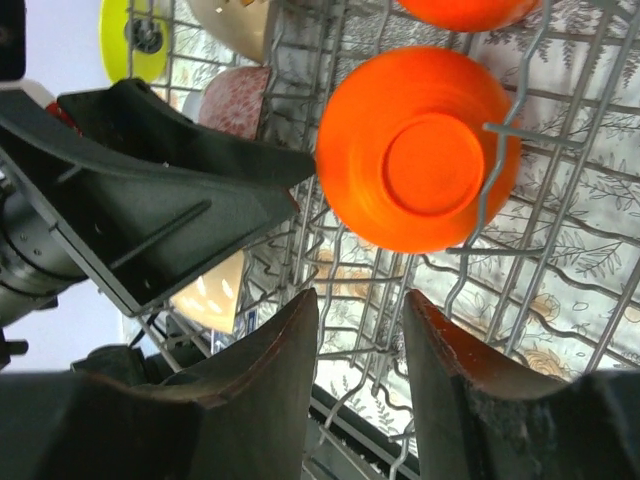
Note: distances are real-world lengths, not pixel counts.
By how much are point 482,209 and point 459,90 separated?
5.5 centimetres

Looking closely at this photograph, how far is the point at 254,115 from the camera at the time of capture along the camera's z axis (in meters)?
0.299

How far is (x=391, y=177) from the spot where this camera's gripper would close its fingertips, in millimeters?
70

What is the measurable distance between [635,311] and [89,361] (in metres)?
0.505

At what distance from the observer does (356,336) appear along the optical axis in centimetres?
35.1

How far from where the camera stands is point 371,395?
337 millimetres

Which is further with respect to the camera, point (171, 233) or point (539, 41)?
point (539, 41)

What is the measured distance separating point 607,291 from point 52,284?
0.286m

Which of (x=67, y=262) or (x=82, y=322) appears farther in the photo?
(x=82, y=322)

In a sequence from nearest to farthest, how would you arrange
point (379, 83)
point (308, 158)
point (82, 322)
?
point (379, 83), point (308, 158), point (82, 322)

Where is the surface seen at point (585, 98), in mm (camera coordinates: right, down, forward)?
(134, -71, 205)

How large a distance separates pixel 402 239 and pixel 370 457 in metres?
0.242

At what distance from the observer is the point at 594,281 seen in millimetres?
214

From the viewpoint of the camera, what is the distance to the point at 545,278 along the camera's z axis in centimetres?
23.3

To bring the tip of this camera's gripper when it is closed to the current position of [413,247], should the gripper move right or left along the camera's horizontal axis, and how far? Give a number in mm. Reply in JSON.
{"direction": "right", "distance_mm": 35}

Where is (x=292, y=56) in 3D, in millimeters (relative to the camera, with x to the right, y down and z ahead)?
(-23, -157, 375)

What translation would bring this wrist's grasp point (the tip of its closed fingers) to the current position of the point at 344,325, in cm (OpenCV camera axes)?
(0.8, 5.3, 22.0)

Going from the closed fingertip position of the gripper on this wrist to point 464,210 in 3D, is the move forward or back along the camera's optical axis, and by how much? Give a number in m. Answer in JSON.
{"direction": "forward", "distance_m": 0.050}

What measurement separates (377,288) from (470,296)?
82 millimetres

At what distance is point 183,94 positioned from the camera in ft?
1.736

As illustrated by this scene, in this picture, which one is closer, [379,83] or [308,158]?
[379,83]

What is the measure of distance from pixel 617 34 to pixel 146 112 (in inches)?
9.75

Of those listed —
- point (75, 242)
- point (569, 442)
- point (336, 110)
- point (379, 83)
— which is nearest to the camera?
point (569, 442)

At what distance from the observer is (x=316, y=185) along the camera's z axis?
1.221 feet

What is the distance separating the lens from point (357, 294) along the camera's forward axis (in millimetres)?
352

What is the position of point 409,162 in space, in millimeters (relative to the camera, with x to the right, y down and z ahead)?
(40, -35, 191)

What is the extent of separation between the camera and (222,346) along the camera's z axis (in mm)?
502
